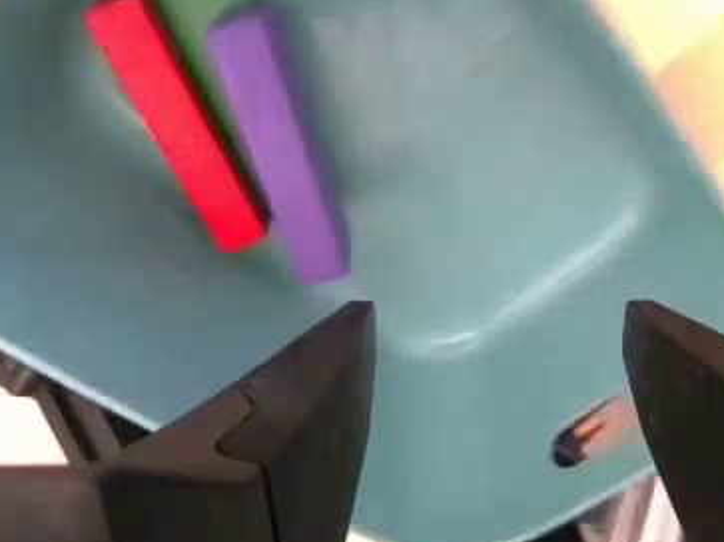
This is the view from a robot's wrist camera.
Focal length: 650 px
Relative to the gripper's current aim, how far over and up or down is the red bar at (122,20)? Left 8.8 cm, up 4.8 cm.
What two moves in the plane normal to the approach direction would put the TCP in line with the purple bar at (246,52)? Left 5.5 cm, up 4.1 cm.
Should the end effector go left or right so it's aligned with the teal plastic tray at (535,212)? Right.
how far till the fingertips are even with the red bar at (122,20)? 6.9 cm.
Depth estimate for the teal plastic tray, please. 23.4 cm.
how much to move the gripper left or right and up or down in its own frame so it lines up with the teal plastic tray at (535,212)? Right 2.5 cm, down 2.2 cm.
